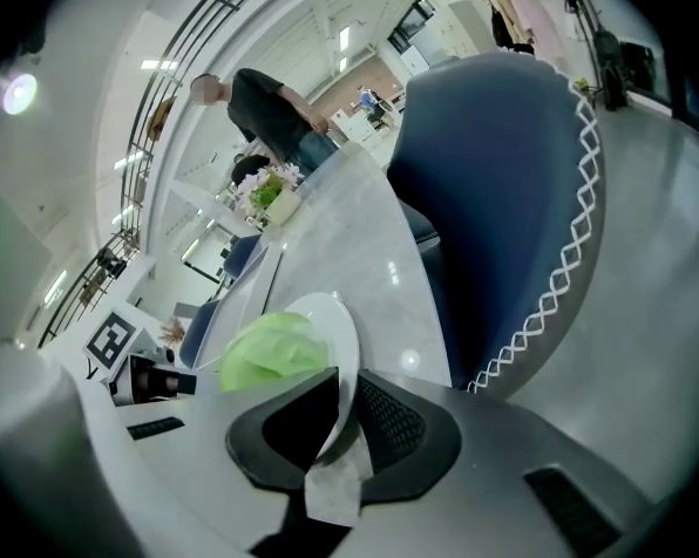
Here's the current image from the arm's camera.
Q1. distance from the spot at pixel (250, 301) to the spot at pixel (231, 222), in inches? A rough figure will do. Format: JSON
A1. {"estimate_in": 130}

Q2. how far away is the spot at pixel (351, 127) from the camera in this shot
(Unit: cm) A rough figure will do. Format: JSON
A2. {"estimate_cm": 415}

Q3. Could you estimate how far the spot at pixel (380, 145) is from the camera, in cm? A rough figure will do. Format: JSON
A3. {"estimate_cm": 413}

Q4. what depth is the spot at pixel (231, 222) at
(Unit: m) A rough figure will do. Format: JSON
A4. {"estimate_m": 2.74}

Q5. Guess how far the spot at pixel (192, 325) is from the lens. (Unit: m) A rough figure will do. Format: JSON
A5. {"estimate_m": 0.58}

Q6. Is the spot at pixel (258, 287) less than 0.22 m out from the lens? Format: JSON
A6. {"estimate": false}

